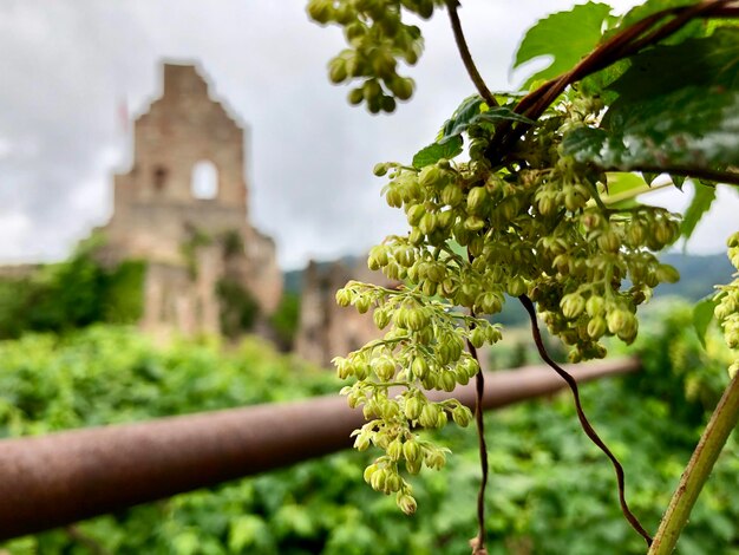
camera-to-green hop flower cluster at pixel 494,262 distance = 39 cm
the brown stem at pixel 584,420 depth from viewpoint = 42 cm
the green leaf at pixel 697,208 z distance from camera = 51 cm
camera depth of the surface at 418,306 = 40 cm
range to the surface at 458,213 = 39 cm
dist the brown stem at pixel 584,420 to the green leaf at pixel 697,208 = 14 cm
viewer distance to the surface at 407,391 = 40 cm
